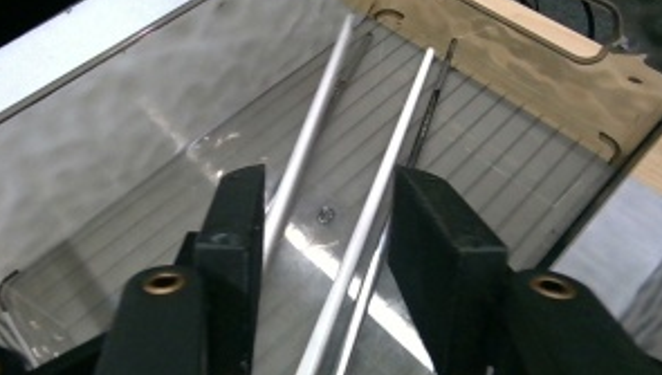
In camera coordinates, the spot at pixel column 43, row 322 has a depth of 19.1 cm.
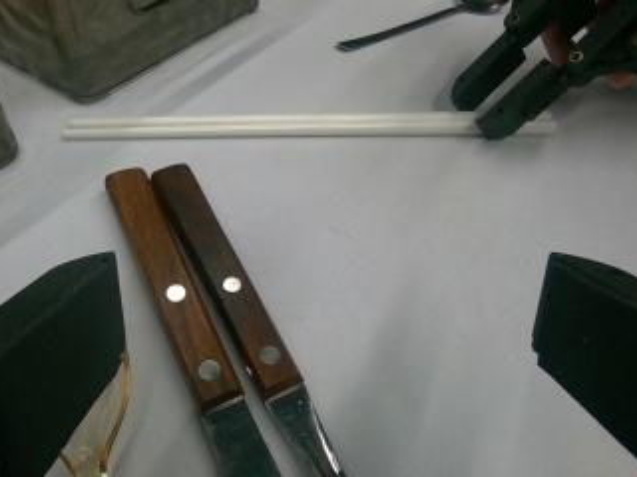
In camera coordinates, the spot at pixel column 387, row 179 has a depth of 20.0 cm.
